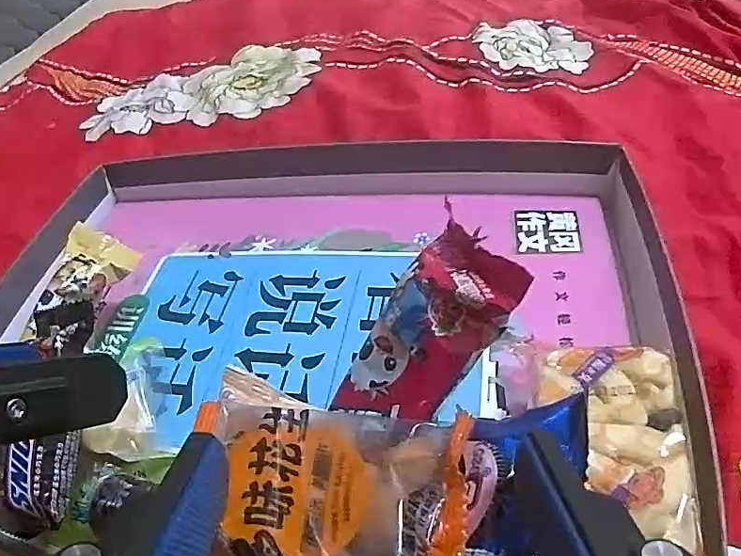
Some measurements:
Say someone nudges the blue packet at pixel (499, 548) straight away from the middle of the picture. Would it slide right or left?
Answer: right
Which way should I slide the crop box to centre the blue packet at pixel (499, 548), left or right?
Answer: right
